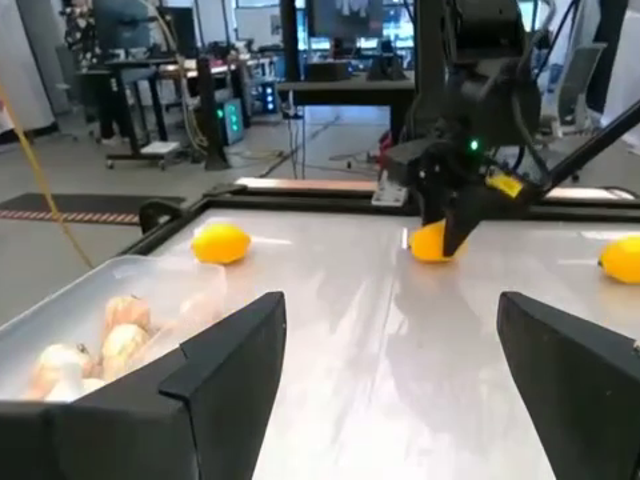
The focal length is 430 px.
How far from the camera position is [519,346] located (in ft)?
0.304

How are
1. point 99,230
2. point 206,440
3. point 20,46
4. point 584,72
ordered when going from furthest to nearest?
point 20,46 → point 584,72 → point 99,230 → point 206,440

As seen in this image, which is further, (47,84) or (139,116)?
(47,84)

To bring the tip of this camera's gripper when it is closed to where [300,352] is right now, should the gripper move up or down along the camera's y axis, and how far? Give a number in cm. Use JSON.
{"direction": "down", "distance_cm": 8.3}

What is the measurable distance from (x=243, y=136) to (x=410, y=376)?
4990 mm

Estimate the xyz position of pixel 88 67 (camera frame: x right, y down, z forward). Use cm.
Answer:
(-226.8, -170.1, 443.2)

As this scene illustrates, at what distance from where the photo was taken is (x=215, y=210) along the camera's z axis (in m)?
0.754

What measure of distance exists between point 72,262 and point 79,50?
277.8cm

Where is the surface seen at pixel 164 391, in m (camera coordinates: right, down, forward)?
(-0.022, 0.021, 0.062)

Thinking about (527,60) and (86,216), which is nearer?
(527,60)

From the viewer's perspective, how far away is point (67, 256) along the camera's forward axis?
272.6cm

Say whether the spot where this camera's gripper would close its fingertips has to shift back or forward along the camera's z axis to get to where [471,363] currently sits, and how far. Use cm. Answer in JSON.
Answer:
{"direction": "forward", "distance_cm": 25.6}

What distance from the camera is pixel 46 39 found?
5.320 m

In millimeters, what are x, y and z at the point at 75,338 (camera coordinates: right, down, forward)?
(-214, 86, 394)

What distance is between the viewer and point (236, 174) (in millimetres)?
4003

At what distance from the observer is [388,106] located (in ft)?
4.052

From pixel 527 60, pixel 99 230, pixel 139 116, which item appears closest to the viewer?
pixel 527 60

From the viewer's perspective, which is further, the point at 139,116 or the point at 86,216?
the point at 139,116

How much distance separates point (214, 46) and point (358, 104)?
3737 mm

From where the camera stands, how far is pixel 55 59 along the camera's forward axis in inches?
213.50

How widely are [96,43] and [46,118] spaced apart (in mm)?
1778

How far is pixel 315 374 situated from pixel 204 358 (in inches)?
12.27

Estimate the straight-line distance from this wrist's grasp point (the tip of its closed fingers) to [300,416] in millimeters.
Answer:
249

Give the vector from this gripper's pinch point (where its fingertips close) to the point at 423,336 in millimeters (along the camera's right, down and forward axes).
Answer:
(79, 71, 294)

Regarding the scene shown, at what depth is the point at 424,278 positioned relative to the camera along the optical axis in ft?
1.643

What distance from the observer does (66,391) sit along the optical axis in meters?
0.303

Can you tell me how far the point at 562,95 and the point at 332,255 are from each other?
144.62 inches
